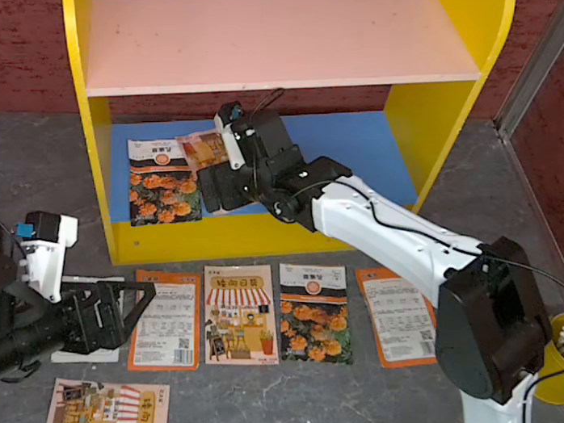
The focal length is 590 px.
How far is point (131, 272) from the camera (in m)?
1.002
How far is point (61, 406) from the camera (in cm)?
85.6
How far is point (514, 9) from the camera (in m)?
0.671
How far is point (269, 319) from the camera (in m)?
0.948
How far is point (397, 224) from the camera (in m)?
0.589
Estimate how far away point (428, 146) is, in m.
0.841
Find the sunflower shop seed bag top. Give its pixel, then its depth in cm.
(241, 302), 96.6 cm
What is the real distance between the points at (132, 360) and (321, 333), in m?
0.300
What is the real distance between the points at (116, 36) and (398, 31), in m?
0.374
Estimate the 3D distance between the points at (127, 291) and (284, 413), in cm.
39.5
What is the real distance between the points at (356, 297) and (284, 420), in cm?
24.2
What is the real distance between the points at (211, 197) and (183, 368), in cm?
27.1
